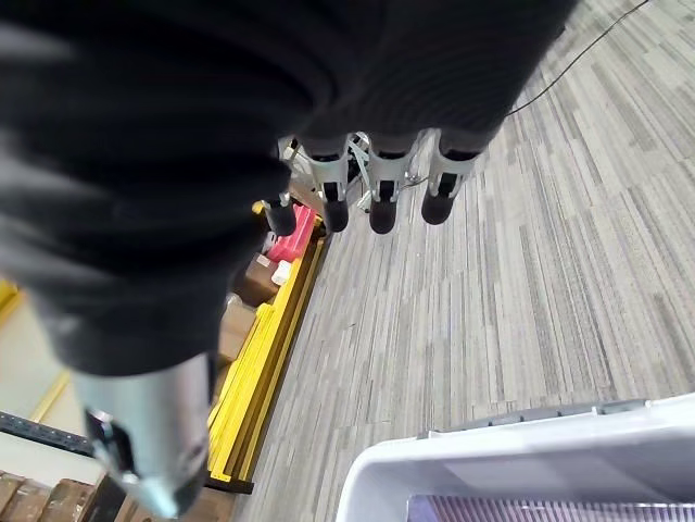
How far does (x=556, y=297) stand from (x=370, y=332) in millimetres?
678

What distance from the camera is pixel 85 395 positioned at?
72mm

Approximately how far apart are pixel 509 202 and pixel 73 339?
1.18 m

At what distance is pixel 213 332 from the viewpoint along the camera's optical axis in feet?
0.26

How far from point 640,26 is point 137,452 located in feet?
4.80

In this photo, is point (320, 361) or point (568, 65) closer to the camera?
point (568, 65)

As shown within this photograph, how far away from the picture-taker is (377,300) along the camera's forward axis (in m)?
1.41

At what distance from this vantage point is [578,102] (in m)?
1.01

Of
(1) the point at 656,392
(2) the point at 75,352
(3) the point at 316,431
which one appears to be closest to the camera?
(2) the point at 75,352

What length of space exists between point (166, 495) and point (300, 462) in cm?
140.9

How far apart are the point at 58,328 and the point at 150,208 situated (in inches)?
1.16

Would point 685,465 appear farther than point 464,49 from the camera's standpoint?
Yes

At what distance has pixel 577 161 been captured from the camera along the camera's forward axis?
92.7 centimetres

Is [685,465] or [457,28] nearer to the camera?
[457,28]

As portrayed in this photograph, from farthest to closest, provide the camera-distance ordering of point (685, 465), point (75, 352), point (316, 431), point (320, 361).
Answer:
1. point (320, 361)
2. point (316, 431)
3. point (685, 465)
4. point (75, 352)

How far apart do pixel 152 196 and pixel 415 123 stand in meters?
0.06

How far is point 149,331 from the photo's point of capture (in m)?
0.07

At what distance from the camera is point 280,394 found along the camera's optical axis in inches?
68.02

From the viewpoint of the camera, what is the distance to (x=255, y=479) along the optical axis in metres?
1.55

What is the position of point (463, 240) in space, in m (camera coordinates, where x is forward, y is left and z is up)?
(1.155, -0.442, 0.126)

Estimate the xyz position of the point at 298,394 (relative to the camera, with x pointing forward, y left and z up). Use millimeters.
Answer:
(1589, 155, -537)

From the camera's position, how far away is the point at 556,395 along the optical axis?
70.9cm

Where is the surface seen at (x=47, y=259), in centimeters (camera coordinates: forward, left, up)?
(5.5, 4.5, 0.3)
